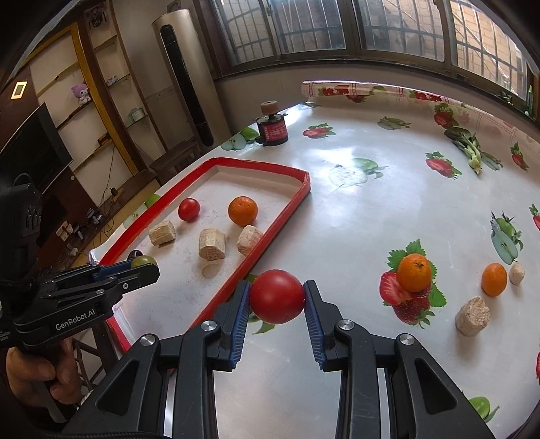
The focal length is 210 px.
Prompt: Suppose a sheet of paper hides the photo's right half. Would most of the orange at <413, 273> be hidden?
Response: Yes

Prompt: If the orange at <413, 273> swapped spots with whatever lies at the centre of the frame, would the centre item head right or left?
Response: Right

